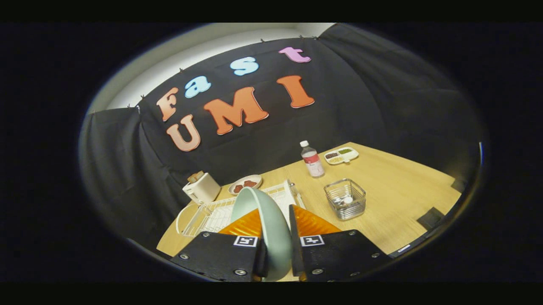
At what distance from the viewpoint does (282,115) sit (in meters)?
0.781

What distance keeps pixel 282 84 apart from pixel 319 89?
0.225 meters

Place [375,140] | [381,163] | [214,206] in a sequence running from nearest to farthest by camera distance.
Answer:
1. [381,163]
2. [214,206]
3. [375,140]

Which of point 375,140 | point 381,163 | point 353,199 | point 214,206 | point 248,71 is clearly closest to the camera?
point 353,199

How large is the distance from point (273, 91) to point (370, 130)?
0.706 meters

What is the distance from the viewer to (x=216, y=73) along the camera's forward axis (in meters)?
0.687

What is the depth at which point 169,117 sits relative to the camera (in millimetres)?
767

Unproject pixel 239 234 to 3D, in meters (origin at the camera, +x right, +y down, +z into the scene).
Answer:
(-0.027, 0.067, 0.089)

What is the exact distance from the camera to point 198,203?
0.616m

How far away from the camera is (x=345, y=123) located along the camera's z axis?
30.57 inches

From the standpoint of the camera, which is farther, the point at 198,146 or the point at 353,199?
the point at 198,146

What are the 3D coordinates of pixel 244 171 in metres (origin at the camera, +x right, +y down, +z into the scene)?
(-0.197, 0.099, 0.895)

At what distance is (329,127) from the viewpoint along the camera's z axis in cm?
79.8

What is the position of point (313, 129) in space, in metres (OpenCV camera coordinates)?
(0.235, -0.201, 0.805)

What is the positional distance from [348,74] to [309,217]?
98.8 centimetres

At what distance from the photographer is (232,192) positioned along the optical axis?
0.683m

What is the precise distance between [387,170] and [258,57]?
96.9 centimetres

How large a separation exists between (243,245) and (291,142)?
0.792 metres

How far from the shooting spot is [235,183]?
77.8cm

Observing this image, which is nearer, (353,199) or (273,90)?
(353,199)

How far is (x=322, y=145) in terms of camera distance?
83.5 centimetres

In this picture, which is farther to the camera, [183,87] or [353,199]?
[183,87]

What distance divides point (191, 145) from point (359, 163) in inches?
38.83
